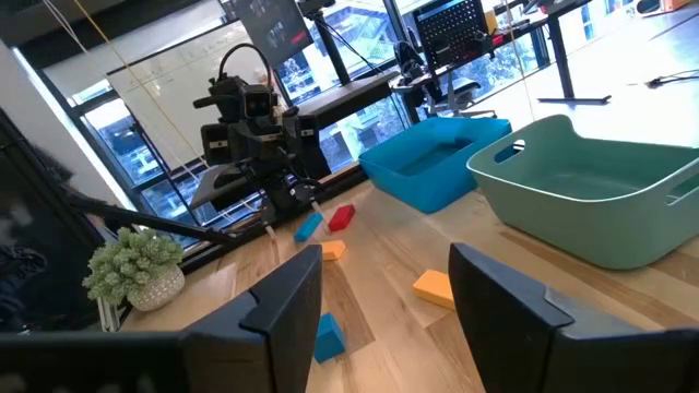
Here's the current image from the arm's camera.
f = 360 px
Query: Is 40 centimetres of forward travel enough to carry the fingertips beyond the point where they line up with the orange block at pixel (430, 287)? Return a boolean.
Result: True
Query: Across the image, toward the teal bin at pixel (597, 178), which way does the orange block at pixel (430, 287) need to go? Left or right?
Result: right
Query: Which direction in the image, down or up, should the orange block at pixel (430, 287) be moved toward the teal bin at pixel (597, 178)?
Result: up
